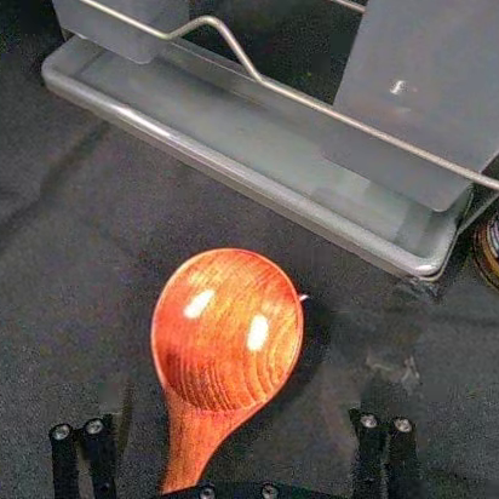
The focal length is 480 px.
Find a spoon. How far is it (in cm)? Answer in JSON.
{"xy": [228, 311], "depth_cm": 20.3}
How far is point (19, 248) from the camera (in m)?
0.235
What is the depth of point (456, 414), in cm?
19.9
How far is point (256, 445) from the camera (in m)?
0.196
